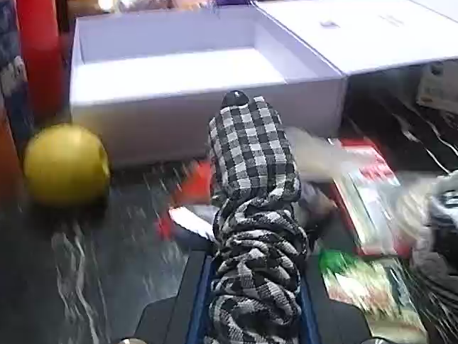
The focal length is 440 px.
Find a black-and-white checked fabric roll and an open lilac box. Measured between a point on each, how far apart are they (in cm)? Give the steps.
Black-and-white checked fabric roll: pixel (254, 242), depth ~ 10.5 cm
Open lilac box: pixel (208, 92), depth ~ 32.3 cm
Offset in the image plane ~ 7.3 cm
Depth offset = 32.3 - 10.5 = 21.8 cm
Straight-line distance = sqrt(offset in the image plane**2 + depth offset**2) = sqrt(7.3**2 + 21.8**2) = 23.0 cm
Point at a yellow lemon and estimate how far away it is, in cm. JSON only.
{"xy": [67, 165], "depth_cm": 26.0}
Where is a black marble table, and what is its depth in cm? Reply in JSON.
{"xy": [108, 263], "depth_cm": 25.1}
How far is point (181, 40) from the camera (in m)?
0.513
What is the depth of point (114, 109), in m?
0.304
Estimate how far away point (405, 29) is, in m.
0.443
